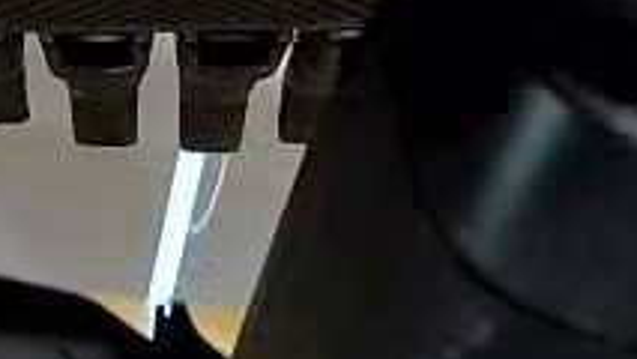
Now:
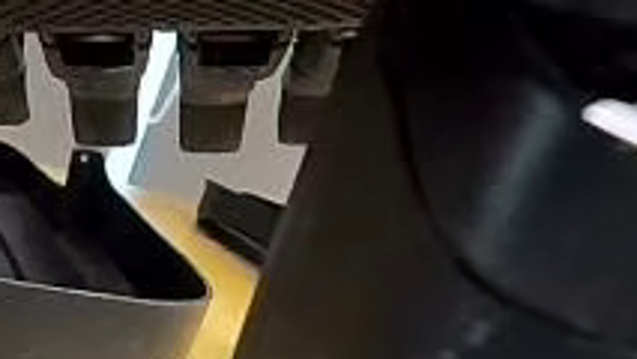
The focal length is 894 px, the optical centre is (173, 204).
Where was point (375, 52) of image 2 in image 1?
on the gripper
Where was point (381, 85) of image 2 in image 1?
on the gripper
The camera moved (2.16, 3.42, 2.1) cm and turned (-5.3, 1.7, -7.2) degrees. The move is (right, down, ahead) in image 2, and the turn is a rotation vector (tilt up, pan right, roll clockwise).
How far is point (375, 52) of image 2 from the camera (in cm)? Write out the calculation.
In image 1: it moves with the camera, so can't triangulate
Depth ≈ 7.0 cm
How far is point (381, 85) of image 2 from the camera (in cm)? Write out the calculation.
In image 1: it moves with the camera, so can't triangulate
Depth ≈ 6.8 cm
